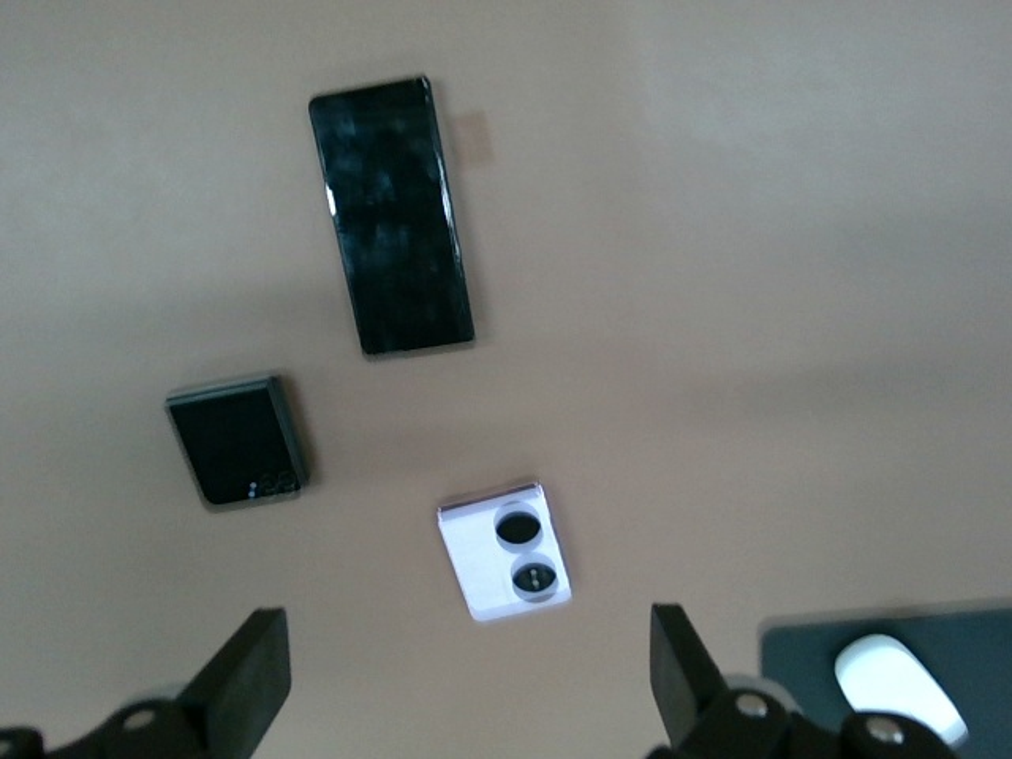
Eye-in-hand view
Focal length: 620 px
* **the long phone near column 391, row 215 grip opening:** 7.3 centimeters.
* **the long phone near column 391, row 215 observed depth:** 37.2 centimeters.
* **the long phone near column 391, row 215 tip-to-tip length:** 15.7 centimeters.
